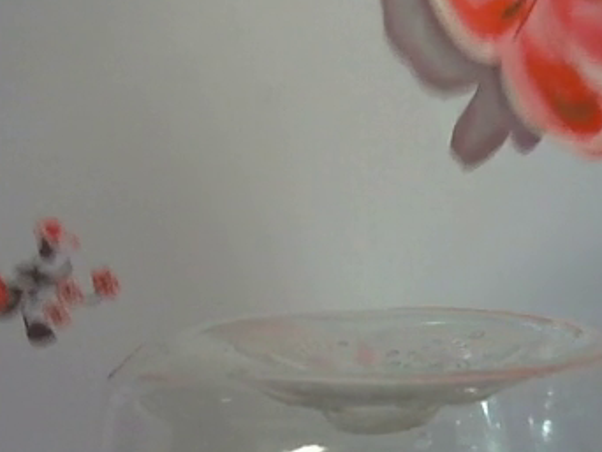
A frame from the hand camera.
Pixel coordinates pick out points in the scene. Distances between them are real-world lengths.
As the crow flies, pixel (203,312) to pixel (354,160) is 0.088 m.
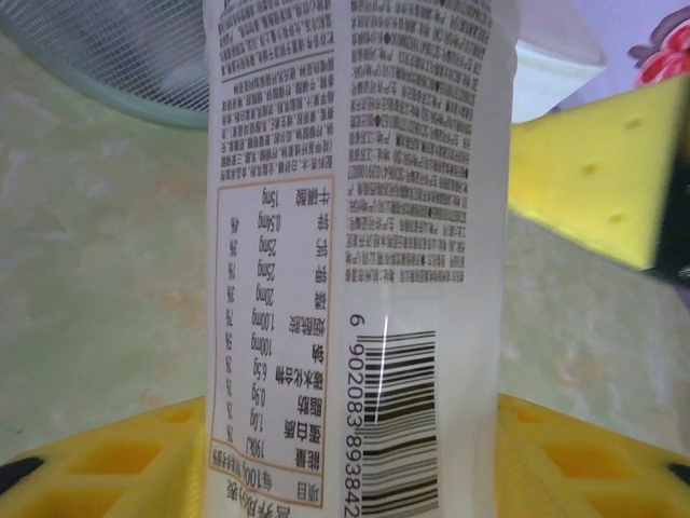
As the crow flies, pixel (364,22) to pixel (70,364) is 0.188 m.
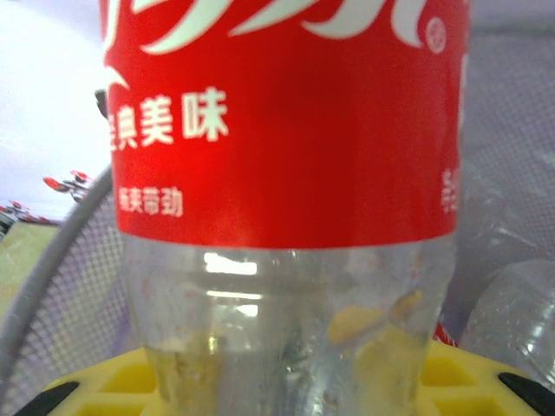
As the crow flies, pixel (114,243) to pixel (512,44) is 0.185 m.
